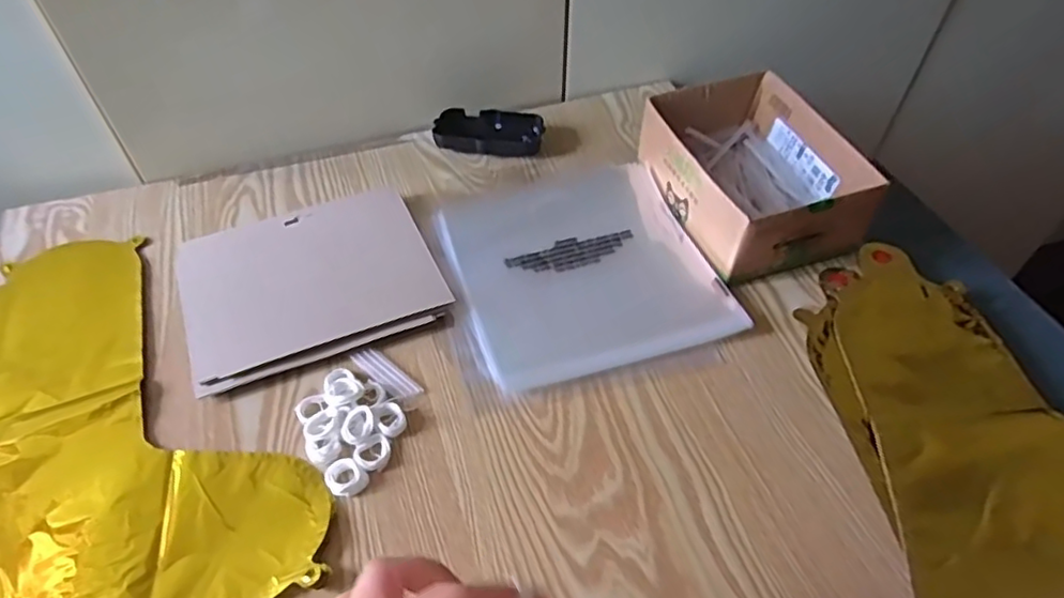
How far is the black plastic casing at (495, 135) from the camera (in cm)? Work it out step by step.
Endpoints: (432, 127), (542, 138)
True span ≈ 11.4 cm
Apparent span = √((542 - 432)² + (138 - 127)²) = 111 px
Focal length ≈ 640 px
Depth = focal length × true span / apparent span = 640 × 11.4 / 111 = 65.7 cm
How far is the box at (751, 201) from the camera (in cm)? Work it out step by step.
Endpoints: (690, 86), (824, 260)
True span ≈ 19.1 cm
Apparent span = √((824 - 690)² + (260 - 86)²) = 220 px
Depth = focal length × true span / apparent span = 640 × 19.1 / 220 = 55.6 cm
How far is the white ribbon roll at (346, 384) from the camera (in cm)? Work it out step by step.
Endpoints: (322, 388), (364, 388)
True span ≈ 3.2 cm
Apparent span = 364 - 322 = 42 px
Depth = focal length × true span / apparent span = 640 × 3.2 / 42 = 48.8 cm
